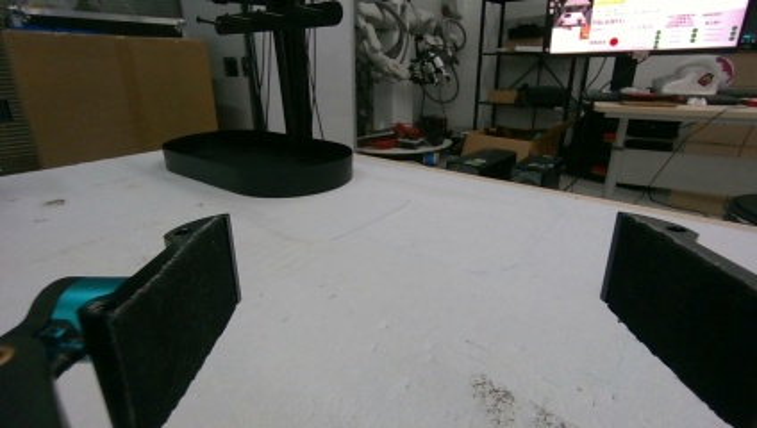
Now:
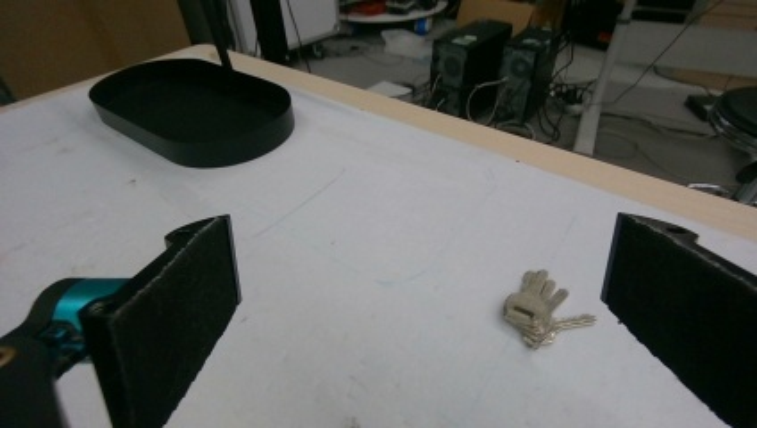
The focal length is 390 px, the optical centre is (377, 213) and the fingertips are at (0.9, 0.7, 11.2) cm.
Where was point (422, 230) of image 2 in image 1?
[502, 238]
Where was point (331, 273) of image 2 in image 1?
[418, 265]
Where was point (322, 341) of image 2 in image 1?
[424, 313]
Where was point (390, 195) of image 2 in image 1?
[460, 216]
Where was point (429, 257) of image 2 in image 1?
[517, 255]
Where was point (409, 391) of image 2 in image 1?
[539, 353]
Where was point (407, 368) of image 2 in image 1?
[529, 334]
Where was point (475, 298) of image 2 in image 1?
[579, 283]
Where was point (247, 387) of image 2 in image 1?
[349, 348]
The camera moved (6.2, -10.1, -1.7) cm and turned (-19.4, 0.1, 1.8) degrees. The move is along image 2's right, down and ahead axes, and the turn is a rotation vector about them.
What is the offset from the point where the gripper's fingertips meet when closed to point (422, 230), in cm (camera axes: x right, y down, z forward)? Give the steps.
In image 1: (502, 238)
Lens distortion: small
With the camera's turn undone = (502, 238) rotated by (19.4, -0.1, -1.8) degrees = (505, 99)
Shift in y = 99 − 230 = -131 px
Pixels from centre = 99 − 213 = -114 px
Depth = (focal length × move down − pixels from centre × move ahead) ÷ shift = (390 × (-10.1) − (-114) × (-1.7)) ÷ (-131) = (-3939 − 193.8) ÷ (-131) = -4132.8 ÷ (-131) = 31.5 cm
Right of the camera = (x − centre x) × depth ÷ focal length = (422 − 377) × 31.5 ÷ 390 = 3.6 cm
Down from the camera = (y − centre y) × depth ÷ focal length = (230 − 213) × 31.5 ÷ 390 = 1.4 cm
From the fingertips = (right, down, depth) − fingertips = (3.6, 1.4, 31.5) − (0.9, 0.7, 11.2) = (2.7, 0.7, 20.3) cm
Is that point where the fingertips would close? no
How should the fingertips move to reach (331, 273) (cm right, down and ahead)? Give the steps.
In image 1: (418, 265)
Lens distortion: small
With the camera's turn undone = (418, 265) rotated by (19.4, -0.1, -1.8) degrees = (417, 130)
Shift in y = 130 − 273 = -143 px
Pixels from centre = 130 − 213 = -83 px
Depth = (focal length × move down − pixels from centre × move ahead) ÷ shift = (390 × (-10.1) − (-83) × (-1.7)) ÷ (-143) = (-3939 − 141.1) ÷ (-143) = -4080.1 ÷ (-143) = 28.5 cm
Right of the camera = (x − centre x) × depth ÷ focal length = (331 − 377) × 28.5 ÷ 390 = -3.4 cm
Down from the camera = (y − centre y) × depth ÷ focal length = (273 − 213) × 28.5 ÷ 390 = 4.4 cm
From the fingertips = (right, down, depth) − fingertips = (-3.4, 4.4, 28.5) − (0.9, 0.7, 11.2) = (-4.3, 3.7, 17.3) cm
Is that point where the fingertips would close? no
